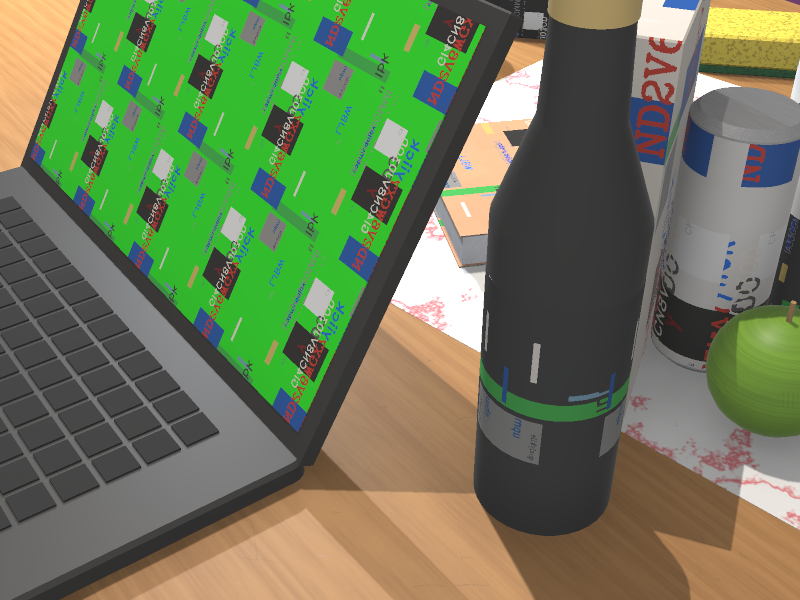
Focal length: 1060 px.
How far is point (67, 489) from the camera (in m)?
0.447
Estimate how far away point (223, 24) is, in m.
0.545
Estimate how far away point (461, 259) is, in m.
0.610
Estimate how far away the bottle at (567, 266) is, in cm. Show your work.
True size ≈ 5.8 cm
Endpoints: (486, 261), (646, 271)
Apparent size = √((646 - 486)² + (271 - 261)²) = 160 px
Distance = focal length × true size / apparent size = 1060 × 5.8 / 160 = 38.4 cm
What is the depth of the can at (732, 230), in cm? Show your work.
True size ≈ 5.1 cm
Endpoints: (670, 220), (783, 239)
Apparent size = √((783 - 670)² + (239 - 220)²) = 115 px
Distance = focal length × true size / apparent size = 1060 × 5.1 / 115 = 47.0 cm
